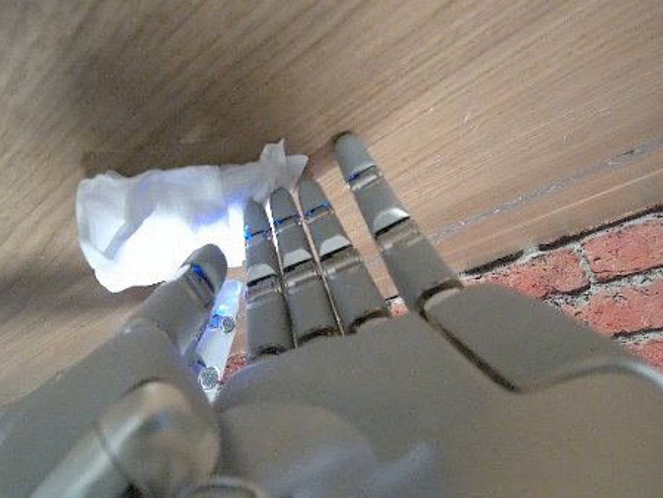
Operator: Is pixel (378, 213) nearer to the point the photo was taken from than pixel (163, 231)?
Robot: yes
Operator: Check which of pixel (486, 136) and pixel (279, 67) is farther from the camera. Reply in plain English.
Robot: Of pixel (486, 136) and pixel (279, 67), the one farther from the camera is pixel (486, 136).
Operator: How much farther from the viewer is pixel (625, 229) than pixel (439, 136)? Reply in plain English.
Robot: The depth offset of pixel (625, 229) relative to pixel (439, 136) is 0.350 m.
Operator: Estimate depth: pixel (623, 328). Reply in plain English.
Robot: Along the camera's viewing axis, pixel (623, 328) is 0.528 m out.
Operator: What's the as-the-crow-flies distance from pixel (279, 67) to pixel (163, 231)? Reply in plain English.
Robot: As the crow flies, pixel (279, 67) to pixel (163, 231) is 0.084 m.
